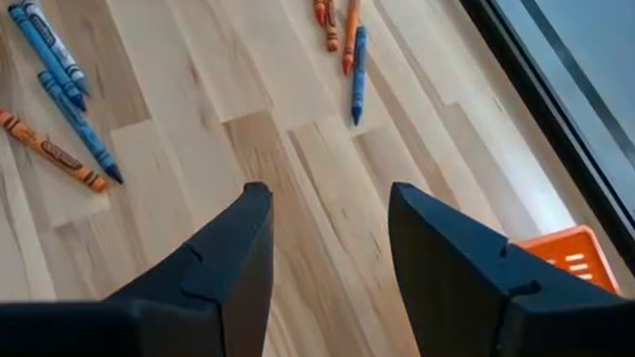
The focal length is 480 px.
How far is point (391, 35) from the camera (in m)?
0.426
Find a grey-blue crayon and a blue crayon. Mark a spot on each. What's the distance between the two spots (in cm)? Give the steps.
Grey-blue crayon: pixel (29, 5), depth ≈ 33.1 cm
Blue crayon: pixel (75, 119), depth ≈ 30.9 cm
Offset across the image ≈ 9.1 cm
Depth offset = 33.1 - 30.9 = 2.2 cm
Total distance = √(offset across the image² + depth offset²) = √(9.1² + 2.2²) = 9.4 cm
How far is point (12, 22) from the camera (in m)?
0.327
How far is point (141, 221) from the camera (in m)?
0.301
